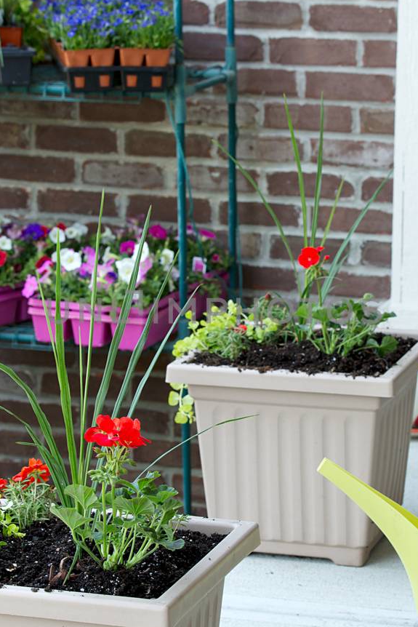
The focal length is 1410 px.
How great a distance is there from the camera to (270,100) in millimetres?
3392

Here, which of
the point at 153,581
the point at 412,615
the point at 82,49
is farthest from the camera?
the point at 82,49

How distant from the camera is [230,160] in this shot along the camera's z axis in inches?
136

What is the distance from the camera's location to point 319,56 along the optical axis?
3333 mm

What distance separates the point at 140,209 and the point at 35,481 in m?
2.10

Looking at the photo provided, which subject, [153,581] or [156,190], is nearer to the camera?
[153,581]

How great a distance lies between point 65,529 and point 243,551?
185 mm

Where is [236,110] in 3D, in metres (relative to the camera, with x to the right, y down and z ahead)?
(0.07, -0.49, 3.41)

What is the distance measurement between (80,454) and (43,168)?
220 centimetres

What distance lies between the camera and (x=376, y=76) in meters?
3.31

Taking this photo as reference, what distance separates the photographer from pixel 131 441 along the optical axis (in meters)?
1.37

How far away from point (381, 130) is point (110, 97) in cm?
65

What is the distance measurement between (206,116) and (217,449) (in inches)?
60.2

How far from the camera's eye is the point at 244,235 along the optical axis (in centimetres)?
349

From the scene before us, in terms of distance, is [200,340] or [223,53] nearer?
[200,340]

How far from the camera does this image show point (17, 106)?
11.7 feet

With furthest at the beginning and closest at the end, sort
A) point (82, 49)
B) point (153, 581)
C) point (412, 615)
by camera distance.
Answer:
1. point (82, 49)
2. point (412, 615)
3. point (153, 581)

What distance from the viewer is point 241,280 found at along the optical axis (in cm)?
348

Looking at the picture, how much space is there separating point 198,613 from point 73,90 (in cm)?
202

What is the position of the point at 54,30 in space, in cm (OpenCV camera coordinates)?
(-35, -64, 320)

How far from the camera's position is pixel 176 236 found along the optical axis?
11.4 feet

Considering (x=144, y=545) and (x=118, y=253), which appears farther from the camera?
(x=118, y=253)

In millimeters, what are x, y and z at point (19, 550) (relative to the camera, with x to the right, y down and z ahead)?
(-189, 235, 1398)
